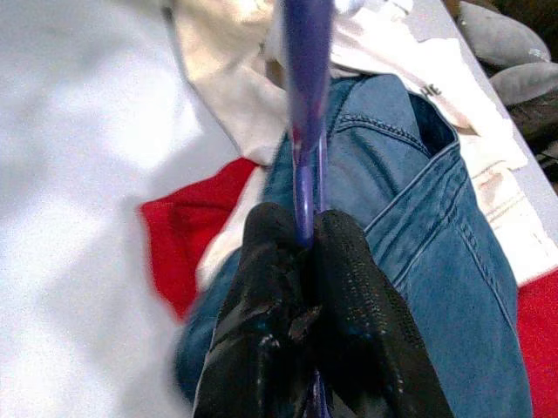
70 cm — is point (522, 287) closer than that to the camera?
yes
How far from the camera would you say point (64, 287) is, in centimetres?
20.6 cm
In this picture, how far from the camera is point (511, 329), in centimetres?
24.3 cm
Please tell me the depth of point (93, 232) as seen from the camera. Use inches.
8.9 in
